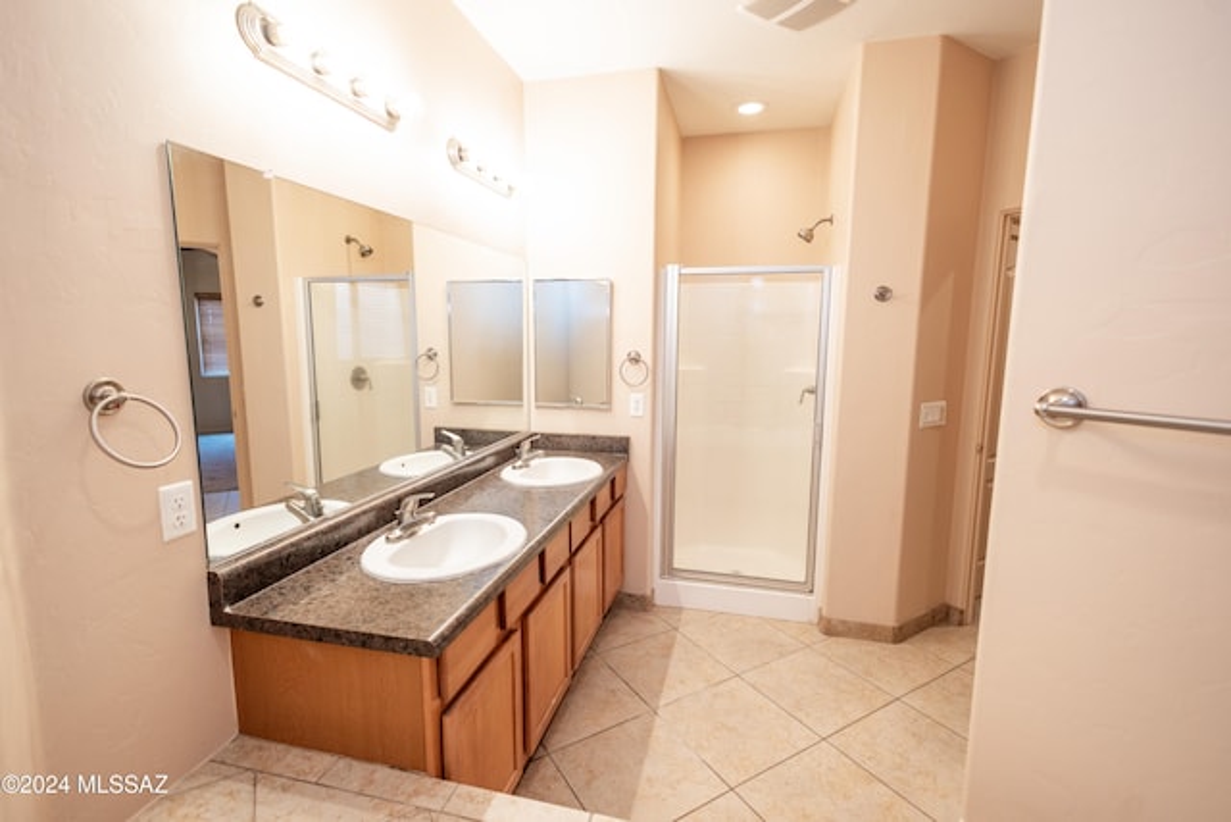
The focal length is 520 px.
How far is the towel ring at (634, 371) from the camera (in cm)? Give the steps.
Edges: (634, 349), (634, 388)
Real size ≈ 20.3 cm
Size in pixels = 388 - 349 = 39 px
Distance = focal length * real size / size in pixels = 520 * 20.3 / 39 = 270.7 cm
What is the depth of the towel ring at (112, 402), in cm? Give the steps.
Edges: (82, 401), (180, 452)
Real size ≈ 20.4 cm
Size in pixels = sqrt((180 - 82)^2 + (452 - 401)^2) = 110 px
Distance = focal length * real size / size in pixels = 520 * 20.4 / 110 = 96.4 cm
